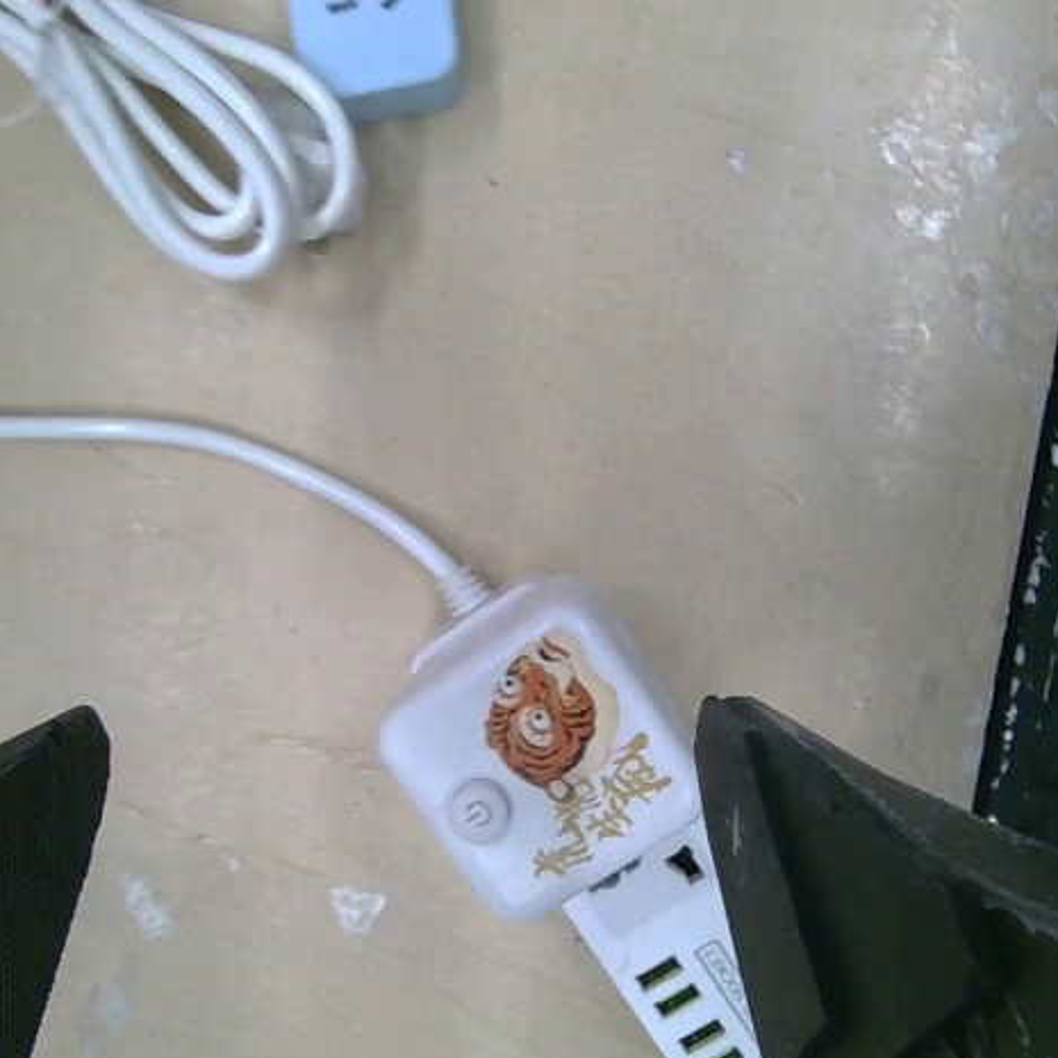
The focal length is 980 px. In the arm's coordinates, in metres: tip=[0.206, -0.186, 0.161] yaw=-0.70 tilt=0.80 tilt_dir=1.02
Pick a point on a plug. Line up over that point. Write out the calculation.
Plug: at (376, 46)
Going straight down, the gripper lands at: (469, 652)
Offset right in the picture ~ -0.035 m
Offset up in the picture ~ 0.153 m
Picture right, in the arm's axes = (cos(yaw), sin(yaw)) = (cos(-0.70), sin(-0.70)) = (0.765, -0.644)
Picture up, in the arm's axes = (-sin(yaw), cos(yaw)) = (0.644, 0.765)
Move = offset right * picture right + offset up * picture up = -0.035 * (0.765, -0.644) + 0.153 * (0.644, 0.765) = (0.072, 0.140) m
New position = tip + move = (0.206, -0.186) + (0.072, 0.140) = (0.278, -0.046) m
Length of the move = sqrt(0.072**2 + 0.140**2) = 0.157 m
Lined up before the move (within 0.02 m)? 0.157 >= 0.02, so no
